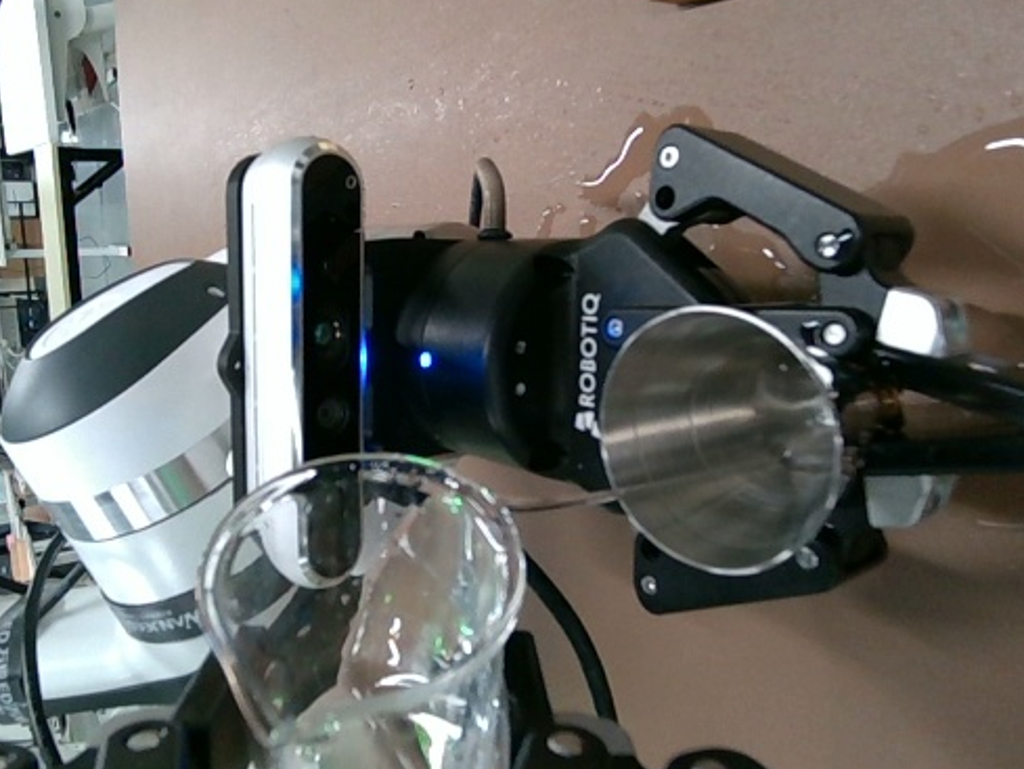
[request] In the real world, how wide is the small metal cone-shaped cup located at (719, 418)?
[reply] Probably around 5.1 centimetres.
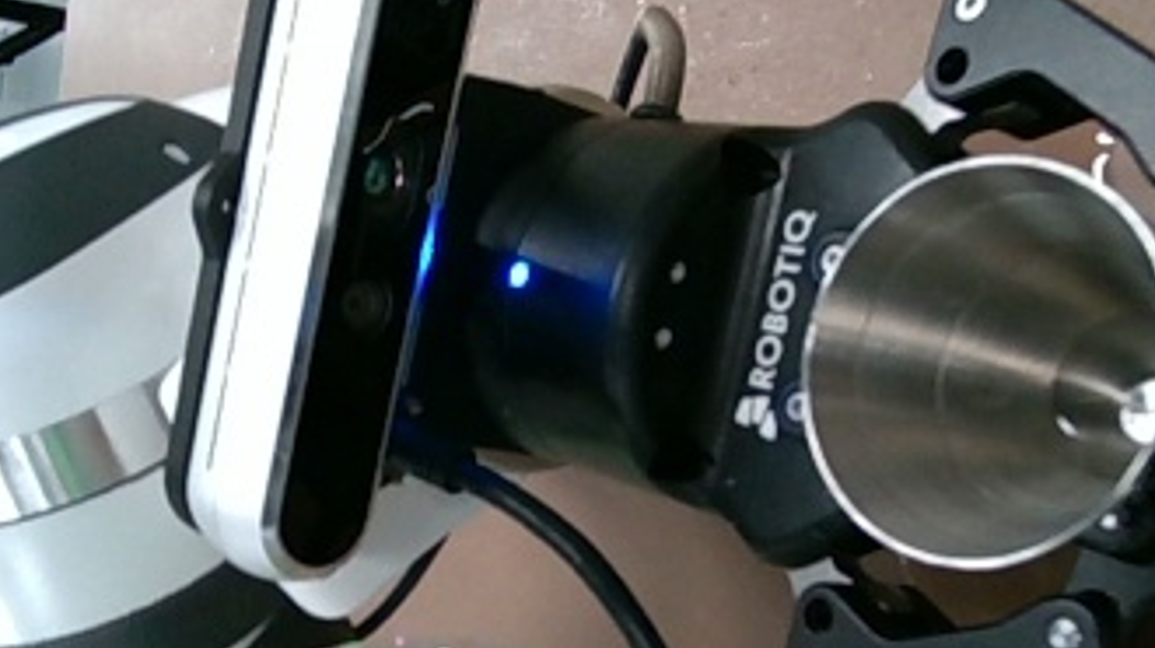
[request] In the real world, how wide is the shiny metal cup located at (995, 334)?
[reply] Probably around 4.6 centimetres.
